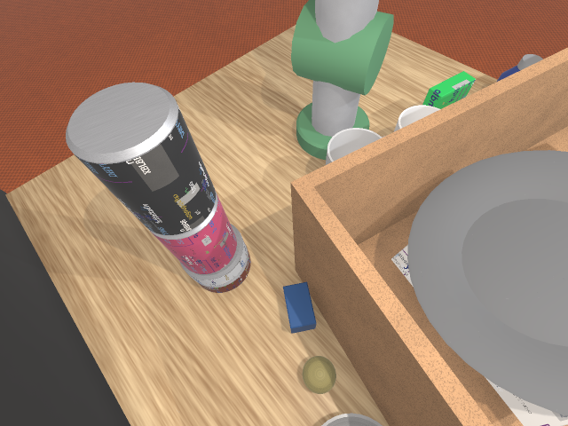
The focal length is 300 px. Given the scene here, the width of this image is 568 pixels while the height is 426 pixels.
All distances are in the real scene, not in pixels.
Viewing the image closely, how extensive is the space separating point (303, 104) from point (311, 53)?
0.217 m

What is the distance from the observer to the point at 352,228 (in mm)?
378

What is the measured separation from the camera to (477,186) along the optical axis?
348 millimetres

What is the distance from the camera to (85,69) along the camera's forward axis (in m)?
2.080

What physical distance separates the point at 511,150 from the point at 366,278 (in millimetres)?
434

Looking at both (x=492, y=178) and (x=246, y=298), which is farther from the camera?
(x=246, y=298)

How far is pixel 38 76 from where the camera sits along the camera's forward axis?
2.066 metres

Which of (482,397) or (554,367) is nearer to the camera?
(554,367)

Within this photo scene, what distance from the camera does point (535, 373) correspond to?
0.262 meters

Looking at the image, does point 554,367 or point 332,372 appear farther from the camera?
point 332,372

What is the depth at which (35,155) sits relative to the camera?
1.694 metres

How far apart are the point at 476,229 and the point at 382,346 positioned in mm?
197

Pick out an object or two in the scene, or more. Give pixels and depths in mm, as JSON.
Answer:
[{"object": "block", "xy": [299, 307], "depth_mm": 370}, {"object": "can", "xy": [144, 155], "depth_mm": 185}, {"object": "ball", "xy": [319, 374], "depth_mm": 335}]

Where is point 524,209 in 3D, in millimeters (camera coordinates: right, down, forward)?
(265, -4, 329)

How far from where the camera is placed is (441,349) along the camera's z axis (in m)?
0.374

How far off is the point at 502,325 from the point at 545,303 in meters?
0.044

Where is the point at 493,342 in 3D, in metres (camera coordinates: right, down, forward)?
(0.198, 0.122, 0.282)

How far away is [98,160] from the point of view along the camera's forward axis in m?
0.181
